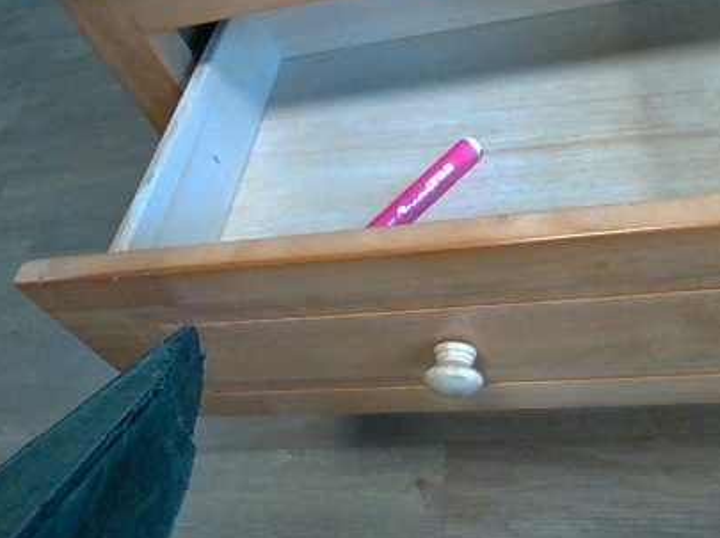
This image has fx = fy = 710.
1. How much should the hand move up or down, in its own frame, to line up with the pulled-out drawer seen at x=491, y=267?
down: 0.088 m
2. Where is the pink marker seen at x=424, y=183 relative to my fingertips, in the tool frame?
left: 0.007 m, down: 0.138 m and forward: 0.286 m
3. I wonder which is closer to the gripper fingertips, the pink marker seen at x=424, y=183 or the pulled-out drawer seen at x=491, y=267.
the pulled-out drawer
